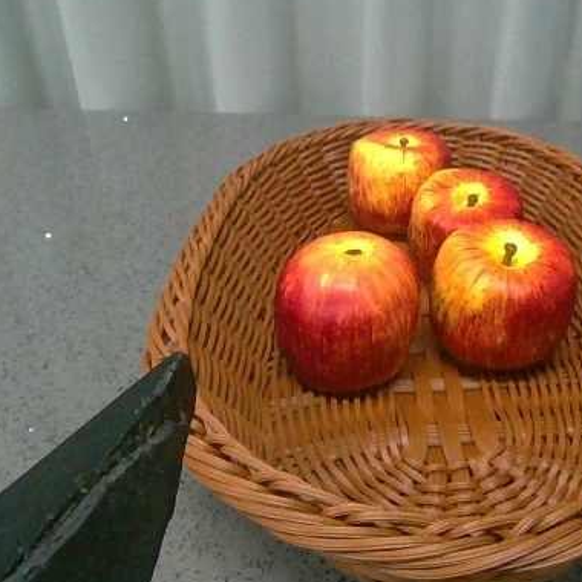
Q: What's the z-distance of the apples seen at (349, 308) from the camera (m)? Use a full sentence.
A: Relative to the camera, the apples seen at (349, 308) sits at a depth of 0.255 metres.
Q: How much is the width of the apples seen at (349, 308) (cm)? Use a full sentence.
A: Width-wise, the apples seen at (349, 308) comes in at 6.3 centimetres.
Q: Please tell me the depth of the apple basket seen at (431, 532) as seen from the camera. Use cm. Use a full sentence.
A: From where the picture was taken, the apple basket seen at (431, 532) is about 16.6 centimetres away.
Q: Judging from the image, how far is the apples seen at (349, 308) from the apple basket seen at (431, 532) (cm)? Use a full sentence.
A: In the real scene, the apples seen at (349, 308) and the apple basket seen at (431, 532) are separated by 10.6 centimetres, point to point.
